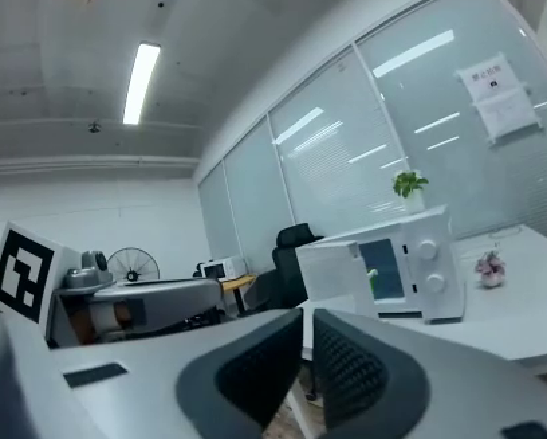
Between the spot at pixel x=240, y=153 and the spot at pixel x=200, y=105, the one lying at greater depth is the spot at pixel x=200, y=105.
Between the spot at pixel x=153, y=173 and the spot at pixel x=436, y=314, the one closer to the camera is the spot at pixel x=436, y=314.
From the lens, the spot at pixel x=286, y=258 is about 1.77 meters away.
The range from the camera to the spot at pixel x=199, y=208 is 3.65 meters.
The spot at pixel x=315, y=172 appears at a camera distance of 1.63 meters.
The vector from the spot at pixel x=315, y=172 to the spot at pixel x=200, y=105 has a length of 2.71 meters.
